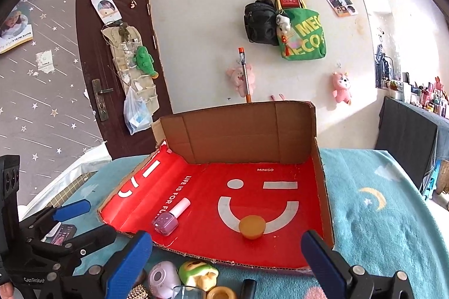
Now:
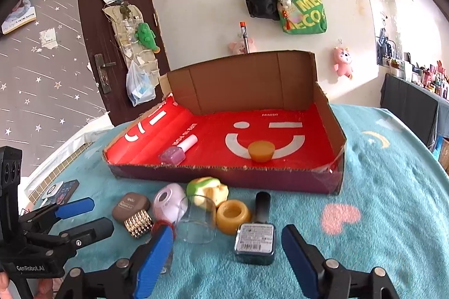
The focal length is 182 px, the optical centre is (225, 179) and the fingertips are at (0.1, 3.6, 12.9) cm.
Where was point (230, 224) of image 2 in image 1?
out of view
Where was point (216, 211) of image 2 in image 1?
[205, 296]
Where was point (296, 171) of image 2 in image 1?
[281, 269]
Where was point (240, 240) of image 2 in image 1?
out of view
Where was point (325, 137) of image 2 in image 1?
[318, 212]
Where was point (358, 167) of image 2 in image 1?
[349, 240]
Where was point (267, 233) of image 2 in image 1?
out of view
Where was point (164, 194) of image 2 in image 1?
[159, 273]
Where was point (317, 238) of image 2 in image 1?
out of view
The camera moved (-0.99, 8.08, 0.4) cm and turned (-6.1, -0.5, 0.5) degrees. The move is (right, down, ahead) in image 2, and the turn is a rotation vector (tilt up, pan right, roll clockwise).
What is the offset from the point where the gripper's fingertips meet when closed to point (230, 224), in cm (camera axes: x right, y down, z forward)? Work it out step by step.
Same point in image 1: out of view, so can't triangulate
Estimated depth: about 17.0 cm
Right of the camera = (x - centre x) * depth / focal length = (230 - 225) * 17.0 / 182 = 0.5 cm
Down from the camera = (y - centre y) * depth / focal length = (224 - 179) * 17.0 / 182 = 4.2 cm
Offset = (right, down, depth) - fingertips = (0.5, 4.2, 17.0) - (0.1, 3.6, 12.9) = (0.4, 0.6, 4.1) cm
Between the fingers? no
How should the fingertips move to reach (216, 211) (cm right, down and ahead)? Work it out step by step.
Same point in image 1: (205, 296)
Lens distortion: too large to triangulate
Estimated depth: about 18.4 cm
Right of the camera = (x - centre x) * depth / focal length = (216 - 225) * 18.4 / 182 = -0.9 cm
Down from the camera = (y - centre y) * depth / focal length = (211 - 179) * 18.4 / 182 = 3.2 cm
Offset = (right, down, depth) - fingertips = (-0.9, 3.2, 18.4) - (0.1, 3.6, 12.9) = (-1.0, -0.4, 5.5) cm
Between the fingers? no
